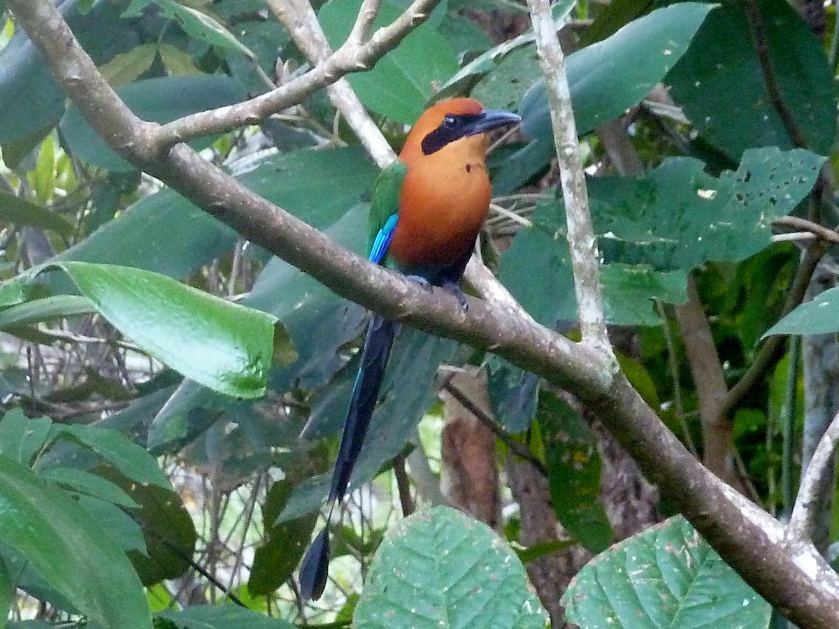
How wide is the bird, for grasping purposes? ~0.08 m
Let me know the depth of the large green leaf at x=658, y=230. ~1.09 m
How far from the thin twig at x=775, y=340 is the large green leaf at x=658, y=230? ~0.20 m
